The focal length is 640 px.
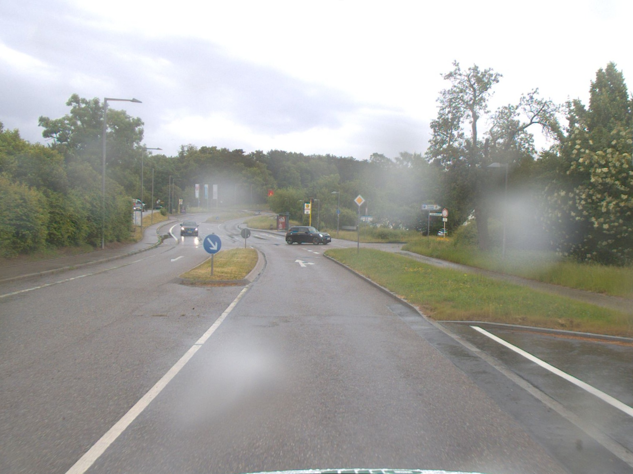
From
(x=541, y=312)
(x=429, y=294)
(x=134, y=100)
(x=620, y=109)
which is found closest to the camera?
(x=541, y=312)

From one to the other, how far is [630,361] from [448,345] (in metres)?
2.38

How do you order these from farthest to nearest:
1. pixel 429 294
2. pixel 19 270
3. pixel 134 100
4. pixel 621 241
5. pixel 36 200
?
pixel 134 100
pixel 36 200
pixel 19 270
pixel 621 241
pixel 429 294

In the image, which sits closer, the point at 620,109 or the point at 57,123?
the point at 620,109

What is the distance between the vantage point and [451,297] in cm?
1323

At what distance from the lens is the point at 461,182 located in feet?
95.6

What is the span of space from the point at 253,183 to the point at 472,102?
16.0m

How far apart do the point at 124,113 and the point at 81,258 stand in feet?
131

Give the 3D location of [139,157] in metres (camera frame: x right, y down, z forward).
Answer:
(-17.22, -7.39, 62.64)

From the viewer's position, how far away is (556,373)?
23.5 feet

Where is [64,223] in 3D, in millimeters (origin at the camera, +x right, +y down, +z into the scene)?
(-11568, -596, 29779)

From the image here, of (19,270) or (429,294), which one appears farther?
(19,270)

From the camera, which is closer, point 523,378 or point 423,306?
point 523,378

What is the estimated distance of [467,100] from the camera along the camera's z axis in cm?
3277

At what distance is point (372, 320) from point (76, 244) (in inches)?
975

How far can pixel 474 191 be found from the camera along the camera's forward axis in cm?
3032

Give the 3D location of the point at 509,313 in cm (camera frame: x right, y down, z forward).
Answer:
(329, 124, 1077)

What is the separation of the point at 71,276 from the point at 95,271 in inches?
98.4

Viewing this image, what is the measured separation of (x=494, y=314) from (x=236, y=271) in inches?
508

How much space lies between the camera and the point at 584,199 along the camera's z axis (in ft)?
70.2

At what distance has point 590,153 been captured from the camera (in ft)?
68.0

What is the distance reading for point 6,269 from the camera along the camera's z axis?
22.3 metres

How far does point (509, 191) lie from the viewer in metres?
29.3
